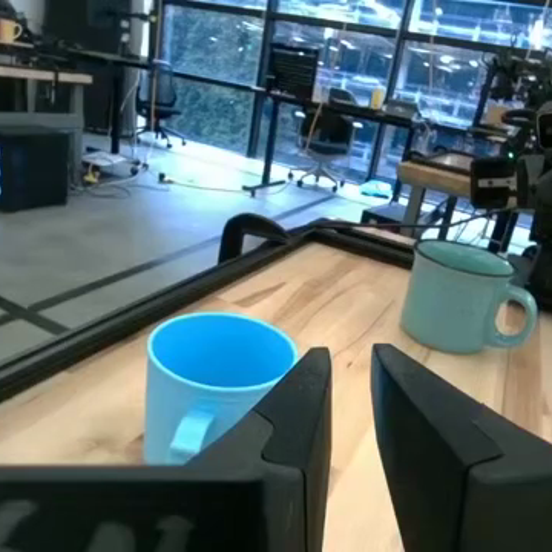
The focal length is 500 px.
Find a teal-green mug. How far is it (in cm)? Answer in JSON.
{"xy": [459, 292], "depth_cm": 50.7}
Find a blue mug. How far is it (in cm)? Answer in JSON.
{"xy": [221, 354], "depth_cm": 32.9}
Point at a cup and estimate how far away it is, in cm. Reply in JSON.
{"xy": [6, 29], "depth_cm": 303.4}
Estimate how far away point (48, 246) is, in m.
2.720
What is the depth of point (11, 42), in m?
3.054
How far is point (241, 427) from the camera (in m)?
0.069
